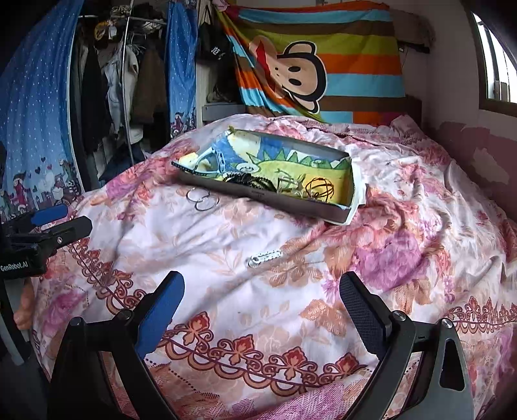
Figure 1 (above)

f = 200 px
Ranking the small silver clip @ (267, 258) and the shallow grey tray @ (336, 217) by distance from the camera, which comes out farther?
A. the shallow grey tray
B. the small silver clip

A

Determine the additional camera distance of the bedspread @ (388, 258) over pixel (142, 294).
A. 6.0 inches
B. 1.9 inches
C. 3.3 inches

C

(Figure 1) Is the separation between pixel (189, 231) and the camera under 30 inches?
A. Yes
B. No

A

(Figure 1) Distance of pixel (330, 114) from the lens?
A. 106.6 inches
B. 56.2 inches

B

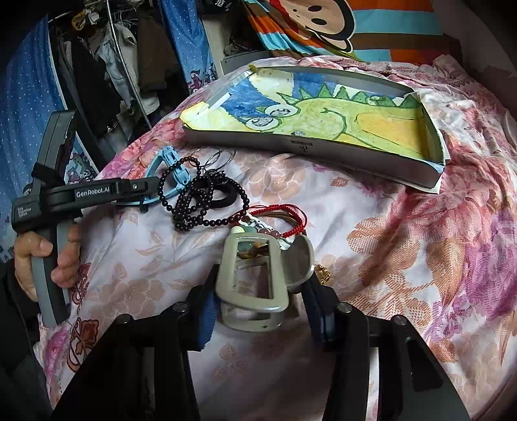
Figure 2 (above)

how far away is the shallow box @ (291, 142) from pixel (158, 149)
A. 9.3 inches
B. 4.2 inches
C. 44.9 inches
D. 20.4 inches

A

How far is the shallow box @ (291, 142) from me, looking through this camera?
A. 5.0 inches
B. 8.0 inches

B

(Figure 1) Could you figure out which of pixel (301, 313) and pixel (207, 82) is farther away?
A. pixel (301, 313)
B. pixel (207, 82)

B

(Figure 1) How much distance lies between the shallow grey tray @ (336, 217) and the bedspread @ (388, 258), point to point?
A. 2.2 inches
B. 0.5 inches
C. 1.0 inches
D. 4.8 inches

D

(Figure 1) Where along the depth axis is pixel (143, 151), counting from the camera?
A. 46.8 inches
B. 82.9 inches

A

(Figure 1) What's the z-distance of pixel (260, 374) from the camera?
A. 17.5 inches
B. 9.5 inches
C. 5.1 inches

C

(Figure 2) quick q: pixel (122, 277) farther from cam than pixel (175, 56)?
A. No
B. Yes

A

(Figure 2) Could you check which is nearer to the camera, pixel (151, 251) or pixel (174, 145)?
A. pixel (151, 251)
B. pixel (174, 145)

A

